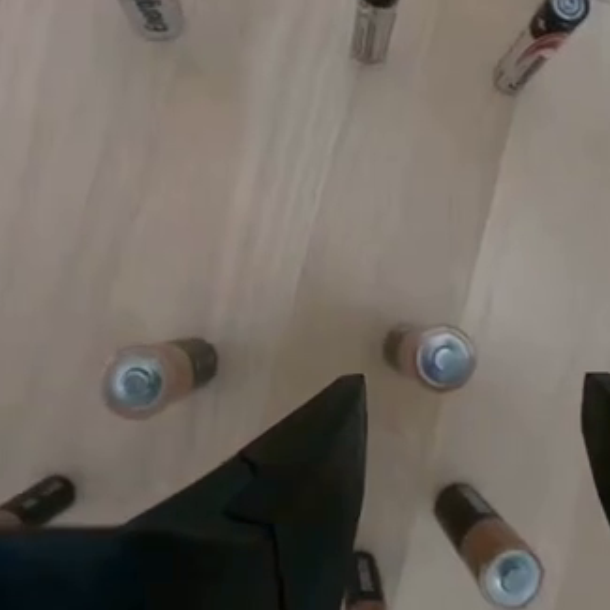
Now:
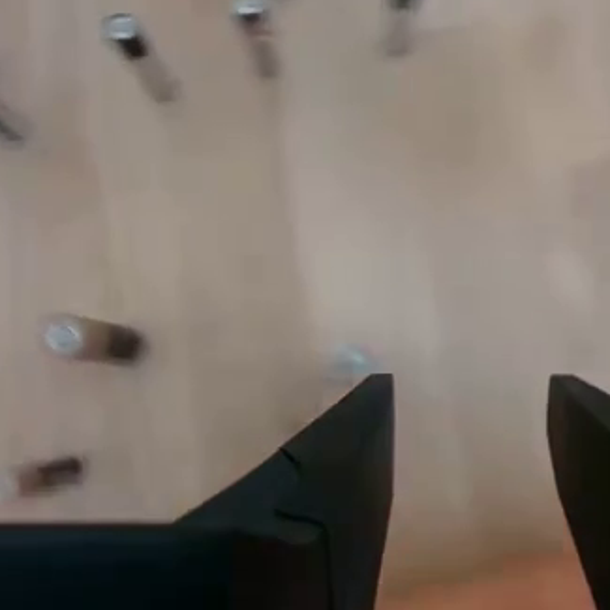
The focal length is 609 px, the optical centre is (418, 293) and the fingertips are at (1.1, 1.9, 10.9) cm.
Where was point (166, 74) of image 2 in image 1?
[390, 34]
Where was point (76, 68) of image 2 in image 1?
out of view
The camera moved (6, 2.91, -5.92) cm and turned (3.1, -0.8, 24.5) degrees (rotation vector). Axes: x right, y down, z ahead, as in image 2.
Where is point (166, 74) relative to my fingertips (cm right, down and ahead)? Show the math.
Match in image 1: (390, 34)
Lens distortion: small
Corrected for the turn = (390, 34) rotated by (-3.1, 0.8, -24.5) degrees = (303, 104)
Shift in x = 303 - 166 = 137 px
Pixels from centre = 303 - 418 = -115 px
Depth = (focal length × move right - pixels from centre × move ahead) / shift = (609 × 6 - (-115) × (-5.92)) / 137 = (3654 - 680.8) / 137 = 2973.2 / 137 = 21.7 cm
Right of the camera ≈ -9.1 cm
Down from the camera ≈ -7.9 cm
From the fingertips = (right, down, depth) - fingertips = (-9.1, -7.9, 21.7) - (1.1, 1.9, 10.9) = (-10.2, -9.8, 10.8) cm
Between the fingers? no
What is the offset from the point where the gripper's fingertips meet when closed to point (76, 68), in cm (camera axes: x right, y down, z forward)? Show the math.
Match in image 1: out of view, so can't triangulate
Depth ≈ 22.0 cm
Right of the camera ≈ -12.5 cm
Down from the camera ≈ -8.2 cm
From the fingertips = (right, down, depth) - fingertips = (-12.5, -8.2, 22.0) - (1.1, 1.9, 10.9) = (-13.6, -10.1, 11.1) cm
Between the fingers? no
